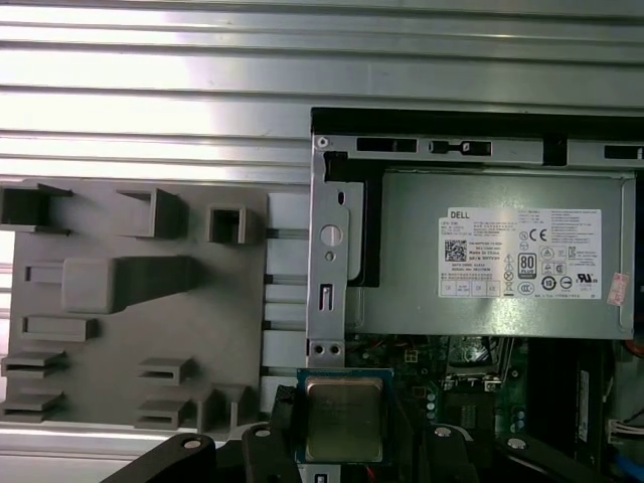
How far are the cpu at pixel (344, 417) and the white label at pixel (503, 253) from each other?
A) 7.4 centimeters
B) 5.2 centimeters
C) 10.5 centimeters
C)
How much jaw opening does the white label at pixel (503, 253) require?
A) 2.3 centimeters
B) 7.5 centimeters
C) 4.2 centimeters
C)
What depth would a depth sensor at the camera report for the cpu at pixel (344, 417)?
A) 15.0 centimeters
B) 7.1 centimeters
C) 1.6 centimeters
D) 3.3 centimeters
A)
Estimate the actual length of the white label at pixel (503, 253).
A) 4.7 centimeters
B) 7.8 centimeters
B)
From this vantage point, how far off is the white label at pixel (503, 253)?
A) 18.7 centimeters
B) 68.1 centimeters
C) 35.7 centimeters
A)
